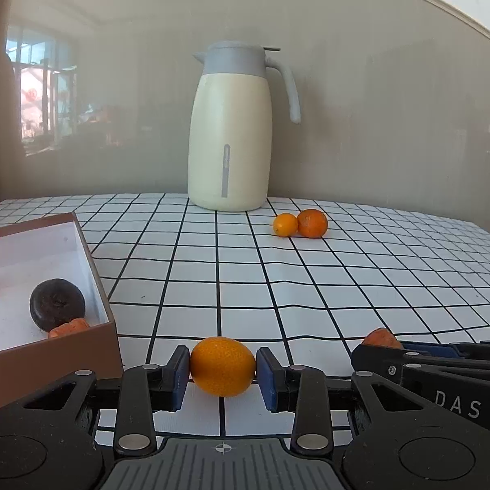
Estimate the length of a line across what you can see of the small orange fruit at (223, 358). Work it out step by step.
Physical size ≈ 3.0 cm
Edges: (223, 337), (223, 397)
Size in pixels = 397 - 337 = 60 px
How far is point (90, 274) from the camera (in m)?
0.22
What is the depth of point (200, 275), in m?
0.29
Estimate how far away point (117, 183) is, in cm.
56.9
